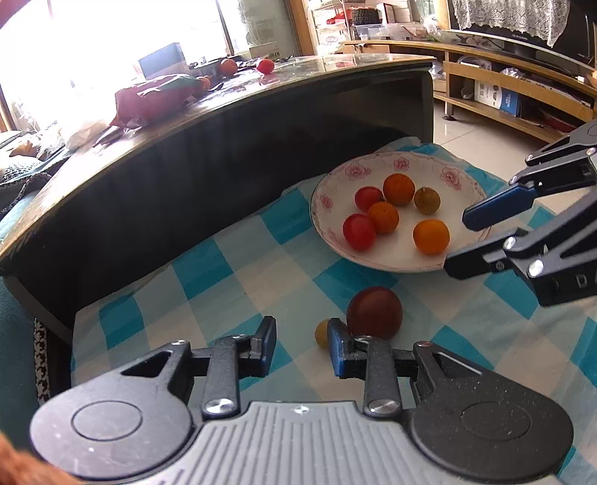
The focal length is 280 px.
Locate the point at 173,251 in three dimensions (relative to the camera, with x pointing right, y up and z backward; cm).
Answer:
(-13.9, 0.8, -28.2)

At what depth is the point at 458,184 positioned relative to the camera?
25.6 cm

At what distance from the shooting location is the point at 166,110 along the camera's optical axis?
0.25m

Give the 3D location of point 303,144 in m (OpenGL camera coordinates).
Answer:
(0.003, 0.126, -0.291)

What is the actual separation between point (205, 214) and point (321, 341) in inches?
7.01

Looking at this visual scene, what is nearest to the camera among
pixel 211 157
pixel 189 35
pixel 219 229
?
pixel 211 157

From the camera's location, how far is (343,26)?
1.40 meters

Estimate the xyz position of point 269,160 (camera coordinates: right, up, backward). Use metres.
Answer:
(-0.033, 0.104, -0.281)

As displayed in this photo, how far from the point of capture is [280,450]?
4.7cm

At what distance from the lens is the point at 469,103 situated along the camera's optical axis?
2.972 ft

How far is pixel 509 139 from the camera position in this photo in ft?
2.83

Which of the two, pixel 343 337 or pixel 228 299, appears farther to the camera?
pixel 228 299

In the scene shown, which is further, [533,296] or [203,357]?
[533,296]

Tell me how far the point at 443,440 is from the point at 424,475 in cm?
1.0

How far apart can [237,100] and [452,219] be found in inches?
9.17

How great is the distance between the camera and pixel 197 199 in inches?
10.36

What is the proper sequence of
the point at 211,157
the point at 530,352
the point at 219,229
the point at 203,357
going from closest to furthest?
1. the point at 203,357
2. the point at 530,352
3. the point at 211,157
4. the point at 219,229

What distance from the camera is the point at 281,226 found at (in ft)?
0.95

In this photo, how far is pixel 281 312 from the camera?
0.23 m

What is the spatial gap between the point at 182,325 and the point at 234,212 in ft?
0.44

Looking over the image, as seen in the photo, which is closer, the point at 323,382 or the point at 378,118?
the point at 323,382

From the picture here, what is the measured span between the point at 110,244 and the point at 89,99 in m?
0.64

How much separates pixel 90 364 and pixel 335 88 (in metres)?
0.40
